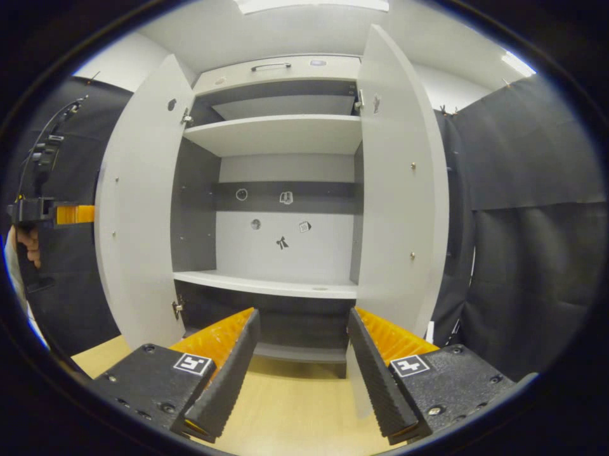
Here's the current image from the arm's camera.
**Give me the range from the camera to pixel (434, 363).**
2.3 in, roughly.

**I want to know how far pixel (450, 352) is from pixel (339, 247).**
approx 25.3 in

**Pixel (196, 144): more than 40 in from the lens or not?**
no

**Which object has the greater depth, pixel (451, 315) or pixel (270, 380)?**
I'd go with pixel (451, 315).

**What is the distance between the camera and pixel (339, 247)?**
It's 27.7 in away.

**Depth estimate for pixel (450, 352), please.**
About 2.5 in.

